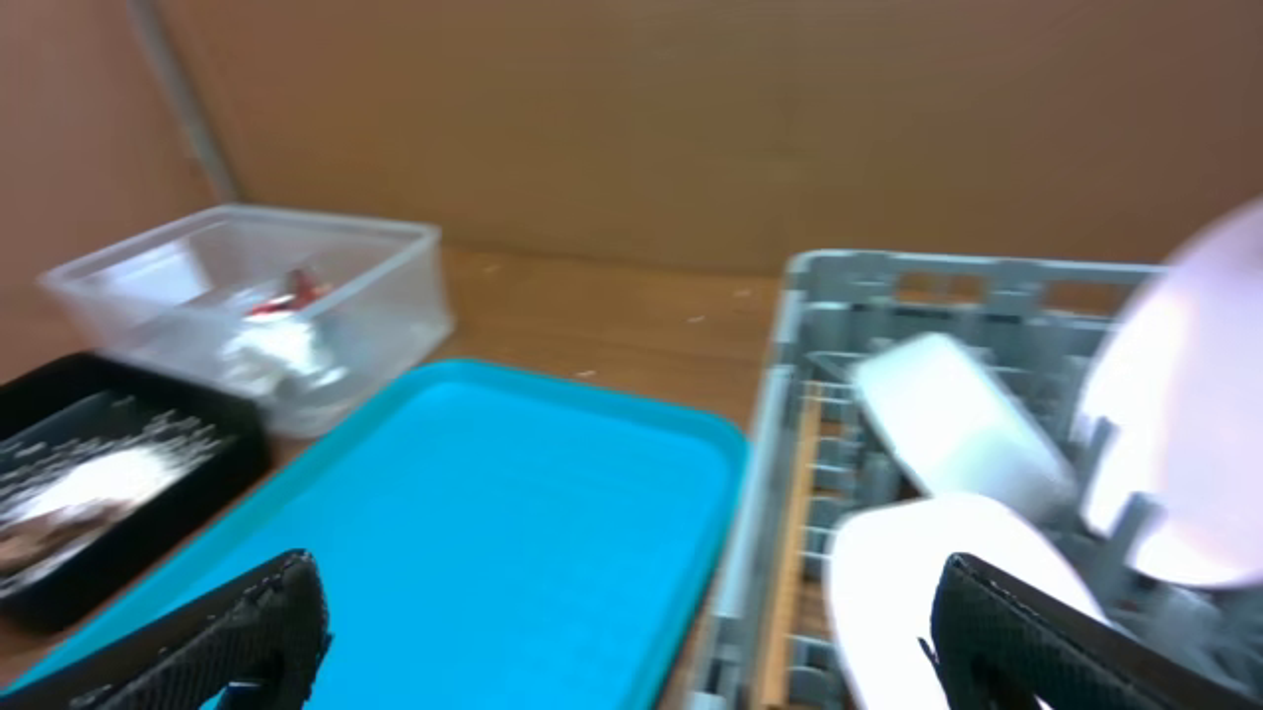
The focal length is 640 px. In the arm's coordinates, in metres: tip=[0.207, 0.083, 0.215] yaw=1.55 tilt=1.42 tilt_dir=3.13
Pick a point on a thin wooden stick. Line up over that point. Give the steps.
Thin wooden stick: pixel (774, 649)
Spot straight below the gripper: below the image
Gap right in the image ≈ 0.053 m
Gap up in the image ≈ 0.114 m
Image right, in the arm's axes = (cos(yaw), sin(yaw)) = (cos(1.55), sin(1.55)) = (0.021, 1.000)
Image up, in the arm's axes = (-sin(yaw), cos(yaw)) = (-1.000, 0.021)
Move = gap right × image right + gap up × image up = 0.053 × (0.021, 1.000) + 0.114 × (-1.000, 0.021) = (-0.113, 0.055) m
Target = tip + move = (0.207, 0.083) + (-0.113, 0.055) = (0.094, 0.138) m
Distance to move = √((-0.113)² + 0.055²) = 0.126 m
Already lined up (within 0.02 m)? 0.126 ≥ 0.02, so no
